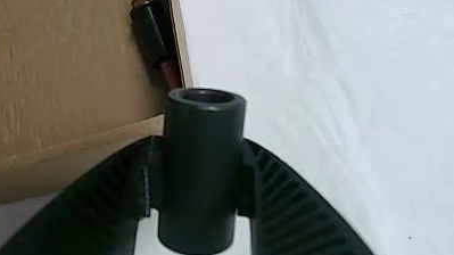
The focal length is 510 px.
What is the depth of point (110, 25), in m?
0.31
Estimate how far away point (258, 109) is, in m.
0.28
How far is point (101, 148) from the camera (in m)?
0.23
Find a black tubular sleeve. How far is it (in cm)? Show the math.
Location: (205, 132)
Edges: (164, 168), (239, 176)
Size in the image = √((239 − 164)² + (176 − 168)²) = 75 px
Real size ≈ 1.9 cm
Depth = focal length × real size ÷ size in the image = 510 × 1.9 ÷ 75 = 12.9 cm
